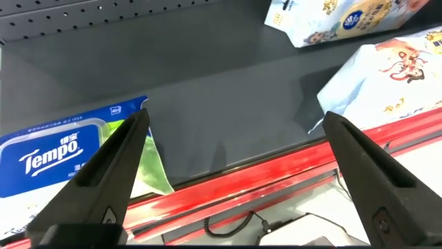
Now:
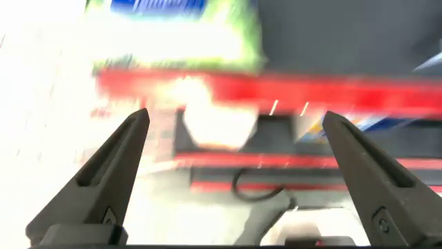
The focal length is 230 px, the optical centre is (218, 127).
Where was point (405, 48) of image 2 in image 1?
[285, 123]
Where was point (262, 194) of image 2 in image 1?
[237, 225]
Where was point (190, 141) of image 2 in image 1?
hidden
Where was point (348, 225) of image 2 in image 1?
[317, 226]
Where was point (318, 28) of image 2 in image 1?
[213, 127]
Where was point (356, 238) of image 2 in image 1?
[328, 235]
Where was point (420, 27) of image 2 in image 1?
[291, 101]
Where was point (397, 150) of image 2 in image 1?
hidden
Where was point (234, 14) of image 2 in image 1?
hidden
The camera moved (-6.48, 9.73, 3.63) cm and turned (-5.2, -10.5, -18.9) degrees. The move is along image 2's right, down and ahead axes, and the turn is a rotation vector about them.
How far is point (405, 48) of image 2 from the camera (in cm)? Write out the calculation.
Same point in image 1: (285, 123)
Lens distortion: small
With the camera's turn undone = (285, 123) rotated by (5.2, 10.5, 18.9) degrees = (334, 132)
Shift in y = 132 - 48 = 84 px
Pixels from centre = 132 - 127 = 5 px
Depth = (focal length × move down - pixels from centre × move ahead) / shift = (230 × 9.73 - 5 × 3.63) / 84 = (2237.9 - 18.15) / 84 = 2219.75 / 84 = 26.4 cm
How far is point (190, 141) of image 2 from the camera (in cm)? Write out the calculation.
Same point in image 1: hidden, so can't triangulate
Estimated depth ≈ 67.0 cm
